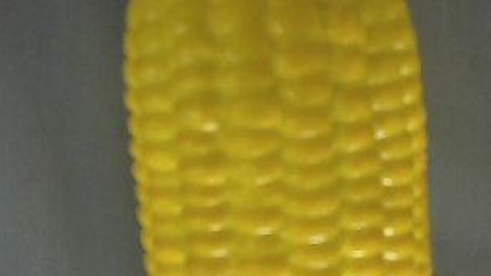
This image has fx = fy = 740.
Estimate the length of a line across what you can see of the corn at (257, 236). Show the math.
Actual size ≈ 4.6 cm
Edges: (144, 242), (427, 229)
Size in the image = √((427 − 144)² + (242 − 229)²) = 283 px
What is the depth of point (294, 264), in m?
0.110
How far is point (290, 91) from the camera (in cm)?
10.7
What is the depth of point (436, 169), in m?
0.156
